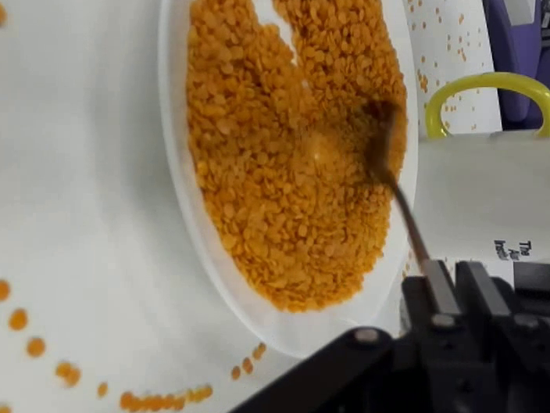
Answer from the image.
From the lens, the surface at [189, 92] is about 16 centimetres away.
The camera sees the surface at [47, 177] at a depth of 13 centimetres.
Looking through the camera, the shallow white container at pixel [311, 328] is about 20 centimetres away.
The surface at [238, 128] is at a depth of 17 centimetres.
